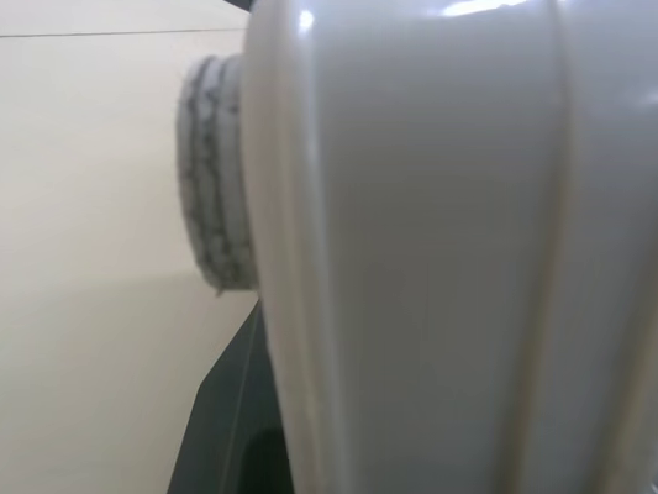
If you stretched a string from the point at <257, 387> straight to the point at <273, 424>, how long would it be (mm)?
about 6 mm
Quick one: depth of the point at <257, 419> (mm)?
about 59 mm
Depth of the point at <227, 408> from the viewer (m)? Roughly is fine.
about 0.06 m
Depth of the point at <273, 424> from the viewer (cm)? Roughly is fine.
about 6 cm
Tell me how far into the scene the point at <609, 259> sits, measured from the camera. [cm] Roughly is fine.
about 5 cm
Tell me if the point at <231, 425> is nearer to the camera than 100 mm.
yes
